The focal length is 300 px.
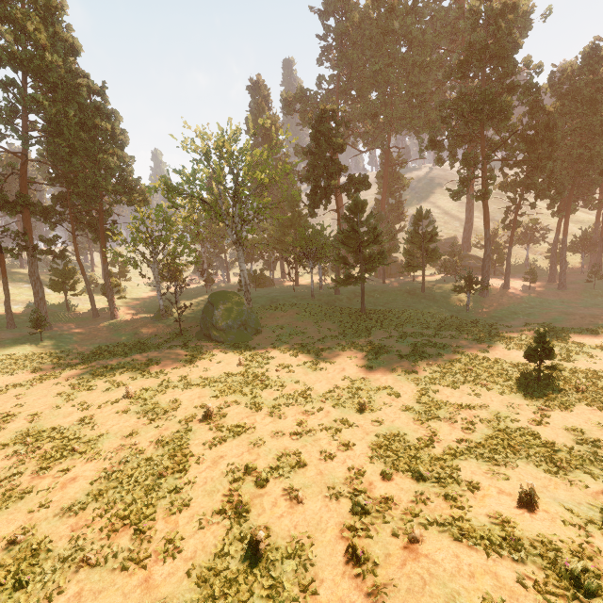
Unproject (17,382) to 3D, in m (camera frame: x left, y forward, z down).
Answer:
(21.98, 23.33, 6.31)

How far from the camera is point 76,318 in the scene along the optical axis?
138 feet

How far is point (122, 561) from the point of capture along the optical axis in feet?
30.5

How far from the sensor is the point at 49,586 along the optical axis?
8.65m

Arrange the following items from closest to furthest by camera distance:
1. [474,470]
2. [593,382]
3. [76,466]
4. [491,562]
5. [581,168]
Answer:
[491,562], [474,470], [76,466], [593,382], [581,168]

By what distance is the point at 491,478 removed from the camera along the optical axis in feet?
38.3

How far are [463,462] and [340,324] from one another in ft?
74.8

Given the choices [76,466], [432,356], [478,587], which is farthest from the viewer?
[432,356]

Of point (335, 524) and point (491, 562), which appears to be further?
point (335, 524)

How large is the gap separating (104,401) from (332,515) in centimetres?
1627

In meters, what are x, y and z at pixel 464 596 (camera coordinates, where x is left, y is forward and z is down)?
(-3.77, 6.98, 6.84)

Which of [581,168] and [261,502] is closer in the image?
[261,502]

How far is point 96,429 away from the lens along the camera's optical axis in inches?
642

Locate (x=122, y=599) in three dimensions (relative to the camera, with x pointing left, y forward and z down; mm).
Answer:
(4909, 8289, 8198)

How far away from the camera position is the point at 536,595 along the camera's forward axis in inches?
275

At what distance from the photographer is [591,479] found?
11.7 metres

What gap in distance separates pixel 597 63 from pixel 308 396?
51.0m

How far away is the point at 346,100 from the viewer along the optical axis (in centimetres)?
5597

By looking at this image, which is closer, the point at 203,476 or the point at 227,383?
the point at 203,476

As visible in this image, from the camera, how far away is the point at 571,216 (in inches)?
2721

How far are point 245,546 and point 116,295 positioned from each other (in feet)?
199

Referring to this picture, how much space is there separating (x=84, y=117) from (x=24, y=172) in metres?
9.59

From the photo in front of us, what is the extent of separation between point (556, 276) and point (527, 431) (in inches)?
1911
